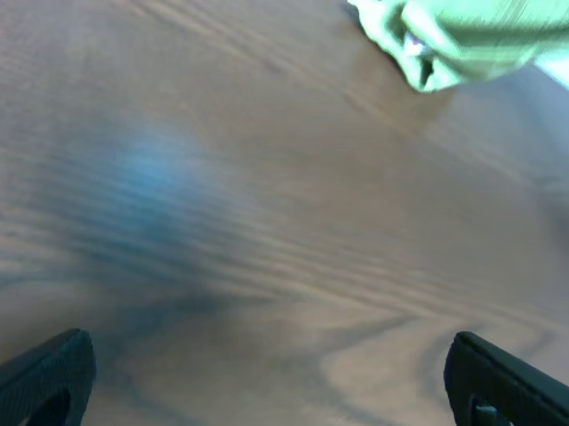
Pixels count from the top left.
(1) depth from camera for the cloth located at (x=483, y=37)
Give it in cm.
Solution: around 34.5 cm
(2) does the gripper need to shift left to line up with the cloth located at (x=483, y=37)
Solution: no
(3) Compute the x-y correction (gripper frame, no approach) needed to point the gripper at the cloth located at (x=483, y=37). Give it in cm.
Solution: right by 19.6 cm, up by 6.4 cm
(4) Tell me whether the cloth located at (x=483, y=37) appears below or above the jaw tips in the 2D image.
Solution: above
